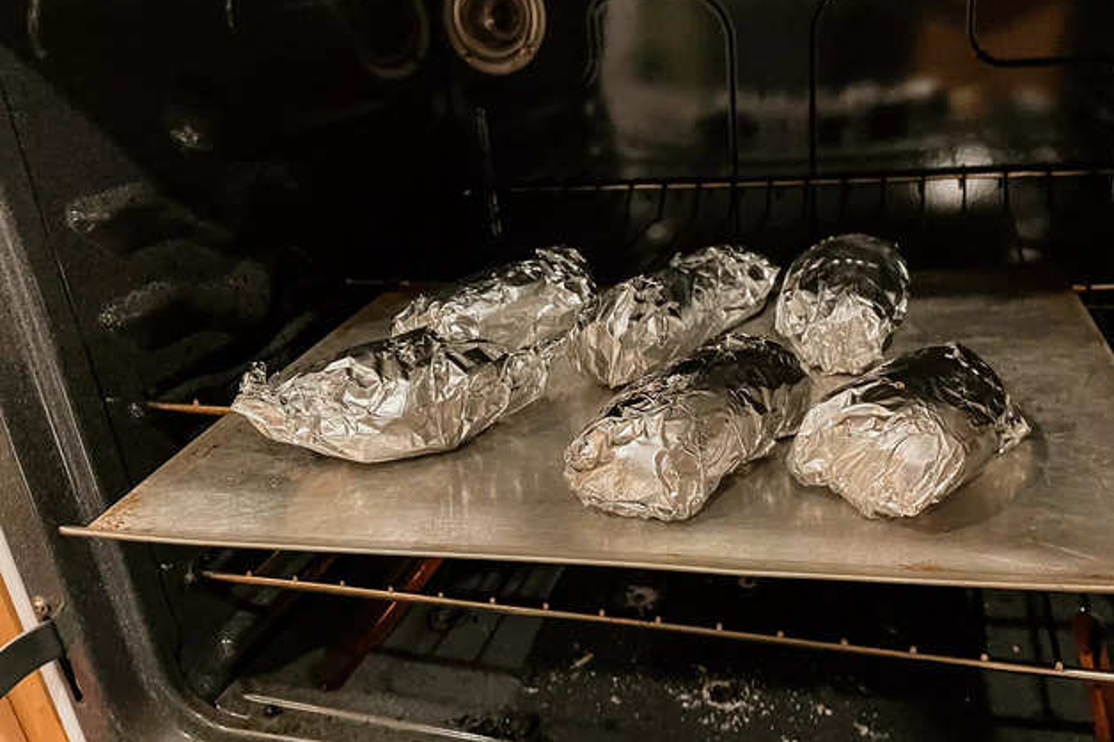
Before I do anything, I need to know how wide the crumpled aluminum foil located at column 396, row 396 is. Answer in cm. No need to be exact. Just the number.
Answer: 6
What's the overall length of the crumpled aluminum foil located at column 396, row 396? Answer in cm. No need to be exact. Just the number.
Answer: 17
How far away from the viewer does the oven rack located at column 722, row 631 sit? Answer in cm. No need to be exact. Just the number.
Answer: 68
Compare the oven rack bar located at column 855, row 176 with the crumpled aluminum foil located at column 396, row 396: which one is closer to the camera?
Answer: crumpled aluminum foil
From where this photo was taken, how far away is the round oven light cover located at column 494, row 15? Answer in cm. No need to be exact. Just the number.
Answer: 91
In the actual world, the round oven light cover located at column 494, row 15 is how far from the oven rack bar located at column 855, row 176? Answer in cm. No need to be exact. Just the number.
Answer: 27
